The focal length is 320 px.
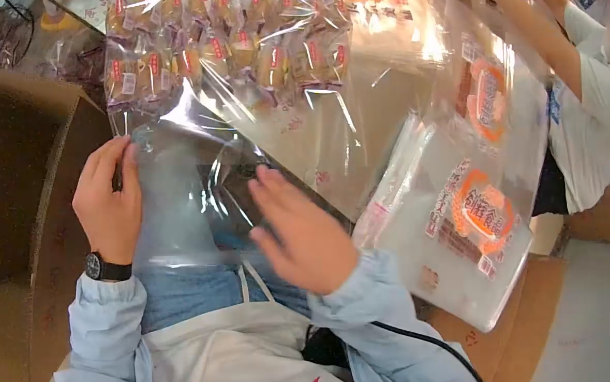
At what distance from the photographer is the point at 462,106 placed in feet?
1.835

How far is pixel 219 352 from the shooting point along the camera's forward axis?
15.08 inches

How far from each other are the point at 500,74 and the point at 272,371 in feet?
2.444

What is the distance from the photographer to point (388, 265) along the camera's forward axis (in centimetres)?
33.8

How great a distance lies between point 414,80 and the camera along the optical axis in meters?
0.515

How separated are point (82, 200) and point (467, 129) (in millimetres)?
639

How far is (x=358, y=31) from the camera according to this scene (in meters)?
0.479

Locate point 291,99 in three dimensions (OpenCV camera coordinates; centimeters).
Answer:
(-1.8, -13.0, 44.2)

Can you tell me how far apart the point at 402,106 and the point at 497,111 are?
282 mm

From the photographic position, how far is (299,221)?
0.331 metres

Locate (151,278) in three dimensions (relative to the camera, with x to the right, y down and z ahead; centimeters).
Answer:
(-22.0, 12.7, 41.0)

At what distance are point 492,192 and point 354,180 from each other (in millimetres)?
287

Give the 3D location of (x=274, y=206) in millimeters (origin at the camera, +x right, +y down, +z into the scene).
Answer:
(-33, 16, 344)

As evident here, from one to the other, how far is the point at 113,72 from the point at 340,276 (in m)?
0.349

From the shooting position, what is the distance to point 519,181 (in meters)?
0.628

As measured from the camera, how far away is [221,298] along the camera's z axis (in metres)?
0.451

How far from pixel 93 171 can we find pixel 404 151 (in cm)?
42.7

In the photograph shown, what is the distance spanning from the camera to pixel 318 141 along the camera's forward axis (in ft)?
1.500
